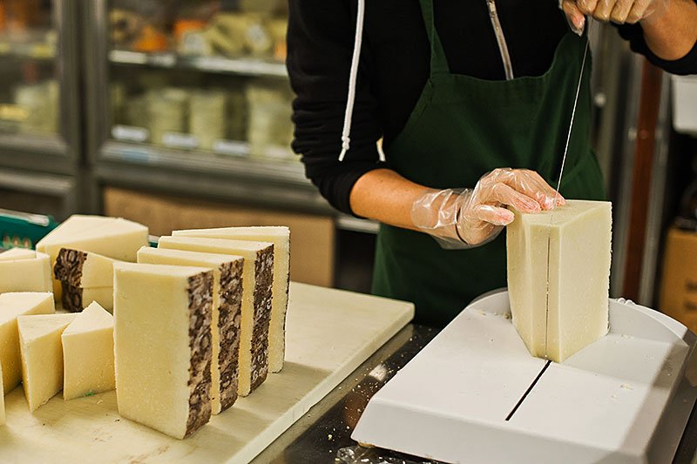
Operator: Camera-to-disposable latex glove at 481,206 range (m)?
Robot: 1.6 m.
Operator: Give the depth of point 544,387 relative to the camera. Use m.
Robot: 1.5 m.
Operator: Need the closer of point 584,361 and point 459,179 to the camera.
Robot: Point 584,361.
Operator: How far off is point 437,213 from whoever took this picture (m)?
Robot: 1.8 m.
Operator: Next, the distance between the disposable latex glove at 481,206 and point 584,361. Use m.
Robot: 0.2 m.
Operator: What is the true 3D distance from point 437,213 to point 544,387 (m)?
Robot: 0.4 m.
